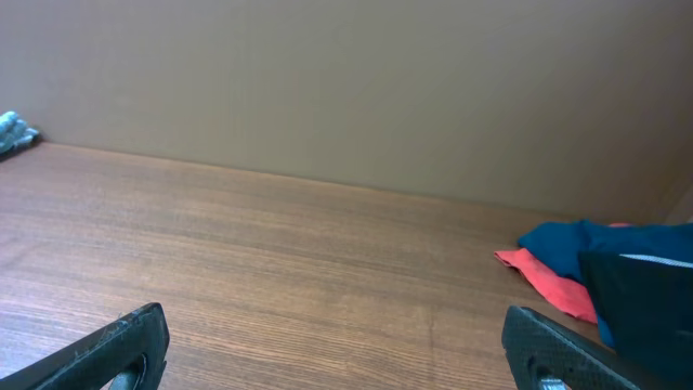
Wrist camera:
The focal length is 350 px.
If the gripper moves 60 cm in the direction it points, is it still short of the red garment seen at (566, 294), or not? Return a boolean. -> false
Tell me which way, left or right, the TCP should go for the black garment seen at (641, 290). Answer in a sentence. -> Compared with the jaws, the black garment seen at (641, 290) is off to the right.
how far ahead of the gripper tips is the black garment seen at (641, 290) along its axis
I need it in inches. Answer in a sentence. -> The axial distance from the jaws to the black garment seen at (641, 290) is 8.3 in.
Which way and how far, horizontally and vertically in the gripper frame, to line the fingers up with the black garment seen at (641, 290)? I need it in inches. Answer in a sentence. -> The alignment correction needed for the black garment seen at (641, 290) in the gripper's own frame is 11.8 in to the right and 6.4 in down.
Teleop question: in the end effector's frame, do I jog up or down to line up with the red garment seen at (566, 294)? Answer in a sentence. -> In the end effector's frame, pointing straight at the red garment seen at (566, 294) requires the gripper to move down.
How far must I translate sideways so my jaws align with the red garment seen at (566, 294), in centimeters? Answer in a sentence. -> Compared with the fingertips, the red garment seen at (566, 294) sits off to the side by 25.7 cm to the right.
